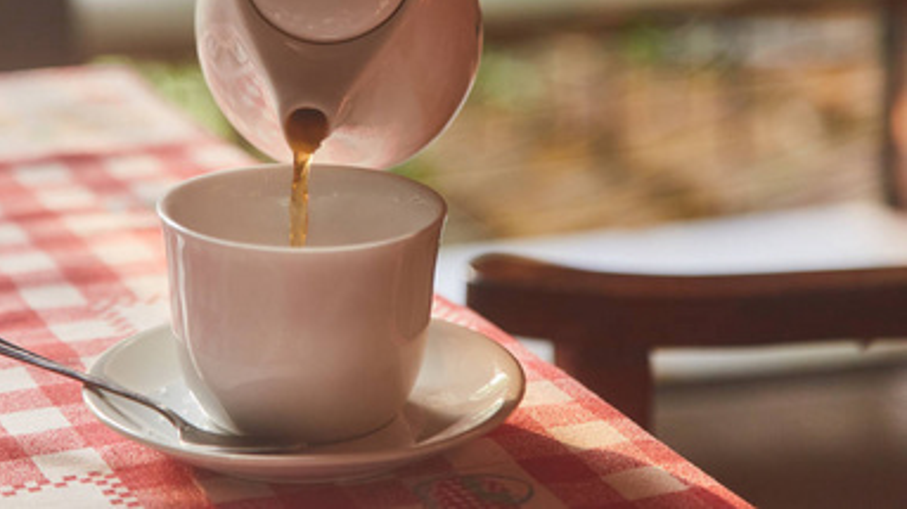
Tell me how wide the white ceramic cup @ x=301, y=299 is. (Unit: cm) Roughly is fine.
9 centimetres
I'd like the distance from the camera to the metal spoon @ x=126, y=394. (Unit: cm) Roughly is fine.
82 centimetres
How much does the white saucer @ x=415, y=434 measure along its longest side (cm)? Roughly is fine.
14 centimetres
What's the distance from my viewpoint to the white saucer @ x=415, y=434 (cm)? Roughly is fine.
82 centimetres
